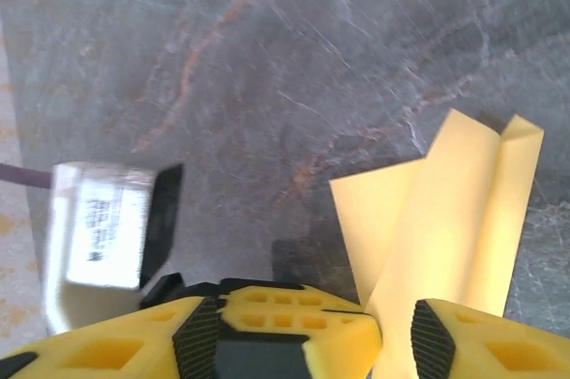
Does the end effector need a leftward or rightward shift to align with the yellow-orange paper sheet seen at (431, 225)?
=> Right.
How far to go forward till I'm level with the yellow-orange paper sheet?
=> Approx. 4.4 cm.
